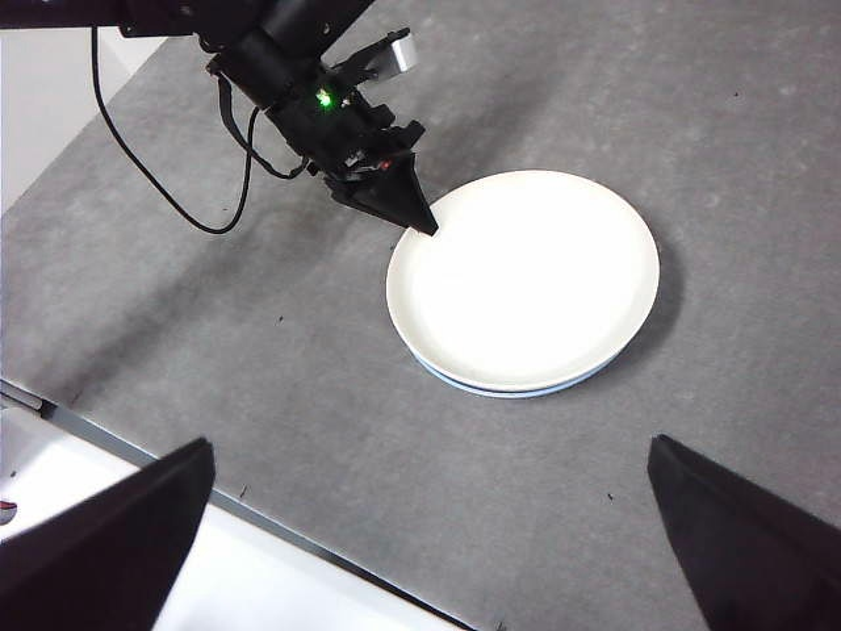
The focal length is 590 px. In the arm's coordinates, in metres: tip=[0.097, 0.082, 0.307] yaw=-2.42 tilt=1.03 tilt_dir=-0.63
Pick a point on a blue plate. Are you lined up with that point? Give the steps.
Blue plate: pixel (489, 392)
Spot straight below the gripper: below the image
Offset right in the image ≈ -0.046 m
Offset up in the image ≈ 0.158 m
Image right, in the arm's axes = (cos(yaw), sin(yaw)) = (cos(-2.42), sin(-2.42)) = (-0.751, -0.661)
Image up, in the arm's axes = (-sin(yaw), cos(yaw)) = (0.661, -0.751)
Move = offset right × image right + offset up × image up = -0.046 × (-0.751, -0.661) + 0.158 × (0.661, -0.751) = (0.139, -0.088) m
Goal = tip + move = (0.097, 0.082) + (0.139, -0.088) = (0.236, -0.006) m
Length of the move = √(0.139² + (-0.088)²) = 0.165 m
Lined up (within 0.02 m)? 0.165 ≥ 0.02, so no
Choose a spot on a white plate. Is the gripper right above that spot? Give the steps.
White plate: pixel (526, 276)
Spot straight below the gripper: below the image
Offset right in the image ≈ -0.011 m
Offset up in the image ≈ 0.263 m
Image right, in the arm's axes = (cos(yaw), sin(yaw)) = (cos(-2.42), sin(-2.42)) = (-0.751, -0.661)
Image up, in the arm's axes = (-sin(yaw), cos(yaw)) = (0.661, -0.751)
Move = offset right × image right + offset up × image up = -0.011 × (-0.751, -0.661) + 0.263 × (0.661, -0.751) = (0.182, -0.190) m
Goal = tip + move = (0.097, 0.082) + (0.182, -0.190) = (0.279, -0.108) m
Length of the move = √(0.182² + (-0.190)²) = 0.263 m
Lined up (within 0.02 m)? 0.263 ≥ 0.02, so no
